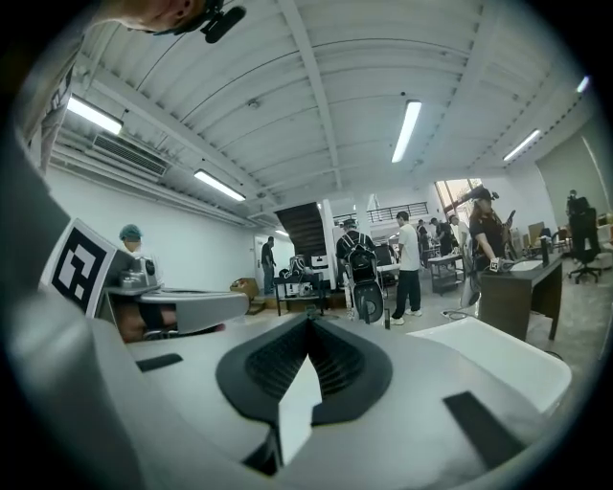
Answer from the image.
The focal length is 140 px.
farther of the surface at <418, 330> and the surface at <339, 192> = the surface at <339, 192>
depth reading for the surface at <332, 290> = 3.3 m
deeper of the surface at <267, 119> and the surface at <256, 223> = the surface at <256, 223>
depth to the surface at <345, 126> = 1.7 m
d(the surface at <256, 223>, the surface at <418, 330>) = 4.7 m
